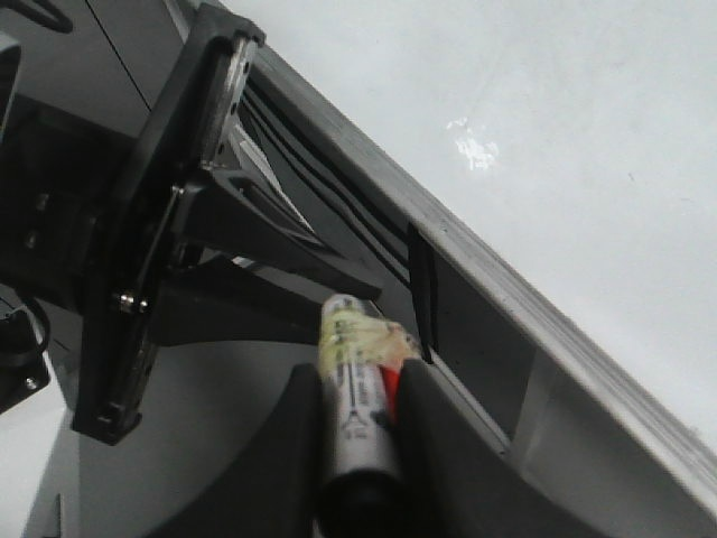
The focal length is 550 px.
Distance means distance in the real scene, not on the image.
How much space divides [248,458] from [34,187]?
0.437ft

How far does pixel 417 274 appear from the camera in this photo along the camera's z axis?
519 mm

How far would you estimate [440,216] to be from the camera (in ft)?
1.01

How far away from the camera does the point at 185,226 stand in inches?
6.85

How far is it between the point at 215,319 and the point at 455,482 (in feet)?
0.41

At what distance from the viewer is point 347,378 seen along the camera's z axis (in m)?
0.11

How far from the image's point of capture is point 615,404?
9.42 inches

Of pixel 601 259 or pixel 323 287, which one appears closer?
pixel 323 287

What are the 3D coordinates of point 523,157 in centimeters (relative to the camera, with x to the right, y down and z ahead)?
(8.1, -5.0, 27.8)

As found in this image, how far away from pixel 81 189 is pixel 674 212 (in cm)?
22.5

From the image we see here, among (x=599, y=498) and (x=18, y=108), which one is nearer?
(x=18, y=108)

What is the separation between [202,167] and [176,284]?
39mm

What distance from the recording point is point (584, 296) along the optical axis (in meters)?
0.26

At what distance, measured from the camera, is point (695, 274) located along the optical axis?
0.23 m

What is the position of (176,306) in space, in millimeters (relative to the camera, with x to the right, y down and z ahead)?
(-61, 16, 179)

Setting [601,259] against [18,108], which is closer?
[18,108]

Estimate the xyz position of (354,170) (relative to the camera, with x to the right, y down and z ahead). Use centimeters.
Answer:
(-0.6, -5.7, 36.2)

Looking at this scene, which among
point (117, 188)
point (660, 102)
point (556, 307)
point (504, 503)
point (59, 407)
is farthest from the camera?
point (59, 407)

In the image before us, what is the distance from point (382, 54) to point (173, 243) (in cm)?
21.8

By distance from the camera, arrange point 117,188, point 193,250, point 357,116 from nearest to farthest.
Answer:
point 117,188 → point 193,250 → point 357,116

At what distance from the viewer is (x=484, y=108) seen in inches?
11.56

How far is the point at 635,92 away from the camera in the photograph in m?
0.24

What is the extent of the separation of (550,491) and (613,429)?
36.0 cm
